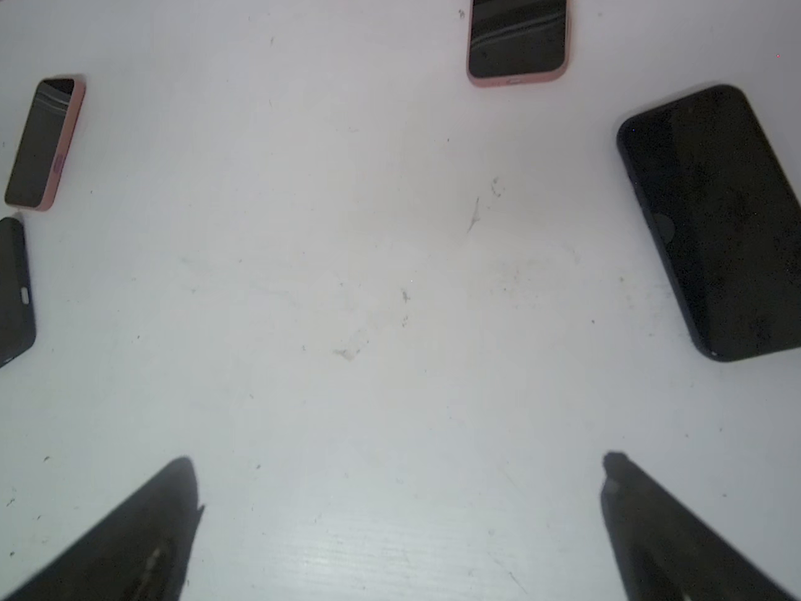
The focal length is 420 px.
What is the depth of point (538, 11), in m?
0.314
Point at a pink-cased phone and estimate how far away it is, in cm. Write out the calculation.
Position in the image: (26, 195)
Opposite edges: (26, 208), (64, 76)
Size in the image = sqrt((64 - 26)**2 + (208 - 76)**2) = 137 px
Actual size ~ 15.2 cm
Distance from the camera = focal length * actual size / size in the image = 420 * 15.2 / 137 = 46.6 cm
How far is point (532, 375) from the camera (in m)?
0.275
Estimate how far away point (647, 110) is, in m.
0.277
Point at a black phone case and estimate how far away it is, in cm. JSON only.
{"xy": [6, 331], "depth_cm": 44.2}
